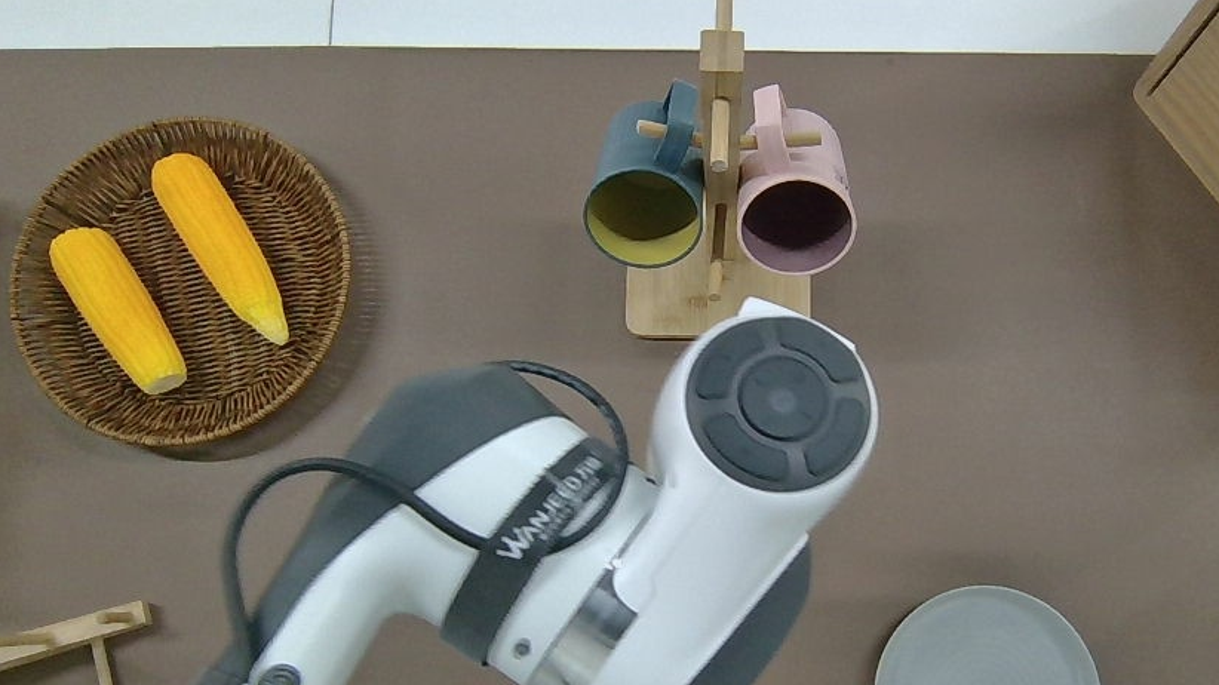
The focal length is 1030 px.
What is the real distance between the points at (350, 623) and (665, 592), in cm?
11.2
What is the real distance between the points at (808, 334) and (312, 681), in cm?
21.2
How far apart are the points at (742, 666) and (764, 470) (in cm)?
8.2
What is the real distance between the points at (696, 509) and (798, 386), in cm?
5.6
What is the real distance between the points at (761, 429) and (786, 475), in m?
0.02
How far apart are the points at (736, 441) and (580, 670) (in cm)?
10.4
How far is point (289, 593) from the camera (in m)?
0.36
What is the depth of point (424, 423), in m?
0.37
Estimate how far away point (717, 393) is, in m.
0.36
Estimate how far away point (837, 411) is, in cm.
36.4
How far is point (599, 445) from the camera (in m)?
0.41
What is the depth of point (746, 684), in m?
0.39
